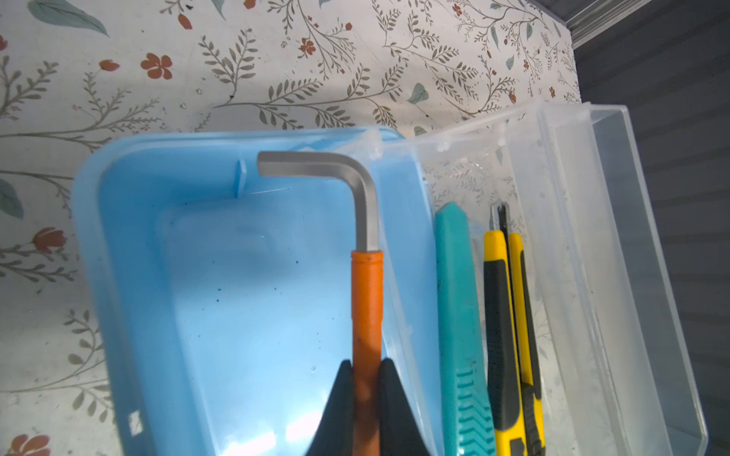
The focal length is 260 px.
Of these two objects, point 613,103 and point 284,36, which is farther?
point 613,103

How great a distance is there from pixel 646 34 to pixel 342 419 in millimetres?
709

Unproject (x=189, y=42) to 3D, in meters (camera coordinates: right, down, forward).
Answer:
(-0.119, -0.117, 0.172)

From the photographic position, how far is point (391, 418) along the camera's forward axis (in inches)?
2.65

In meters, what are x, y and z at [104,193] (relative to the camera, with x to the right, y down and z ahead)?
(-0.096, -0.012, 0.093)

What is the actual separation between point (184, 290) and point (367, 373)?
129 mm

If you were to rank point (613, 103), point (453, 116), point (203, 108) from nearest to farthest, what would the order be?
point (203, 108) → point (453, 116) → point (613, 103)

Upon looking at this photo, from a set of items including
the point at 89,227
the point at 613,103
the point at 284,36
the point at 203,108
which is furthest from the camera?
the point at 613,103

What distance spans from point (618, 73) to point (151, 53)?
693mm

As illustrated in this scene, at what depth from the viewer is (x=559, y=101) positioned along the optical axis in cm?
41.7

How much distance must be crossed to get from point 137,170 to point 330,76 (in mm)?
166

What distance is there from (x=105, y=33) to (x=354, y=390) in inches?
8.99

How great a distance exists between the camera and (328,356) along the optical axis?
0.19 m

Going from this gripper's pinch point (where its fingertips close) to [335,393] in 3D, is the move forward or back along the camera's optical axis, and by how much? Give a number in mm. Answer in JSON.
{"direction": "back", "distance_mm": 18}

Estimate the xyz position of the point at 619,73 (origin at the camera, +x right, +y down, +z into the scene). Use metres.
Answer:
(0.466, -0.266, 0.468)

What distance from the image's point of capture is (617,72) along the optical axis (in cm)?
47.1

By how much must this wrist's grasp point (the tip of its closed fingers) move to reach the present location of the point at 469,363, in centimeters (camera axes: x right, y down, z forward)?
(5.7, 1.7, 4.4)

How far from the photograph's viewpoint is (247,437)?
15.9 centimetres

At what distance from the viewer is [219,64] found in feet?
0.59

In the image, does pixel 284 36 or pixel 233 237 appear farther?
pixel 284 36

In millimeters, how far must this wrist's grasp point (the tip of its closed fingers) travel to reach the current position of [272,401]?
110

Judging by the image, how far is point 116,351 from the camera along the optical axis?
87 millimetres

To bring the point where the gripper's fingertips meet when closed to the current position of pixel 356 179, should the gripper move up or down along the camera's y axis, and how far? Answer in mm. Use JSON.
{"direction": "up", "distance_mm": 67}

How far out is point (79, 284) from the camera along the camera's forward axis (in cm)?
13.4

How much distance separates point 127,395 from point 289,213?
0.399 feet

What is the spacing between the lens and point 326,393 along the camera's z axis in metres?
0.18

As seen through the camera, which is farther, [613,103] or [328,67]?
[613,103]
